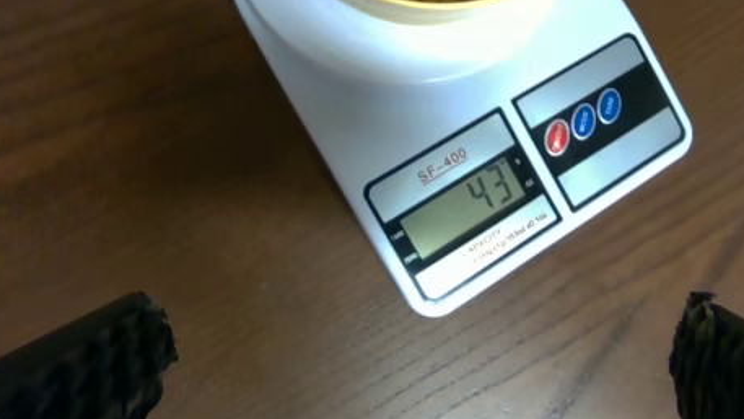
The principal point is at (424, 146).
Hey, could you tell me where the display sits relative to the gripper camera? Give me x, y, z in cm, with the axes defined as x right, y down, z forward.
(1.8, 2.4, 21.9)
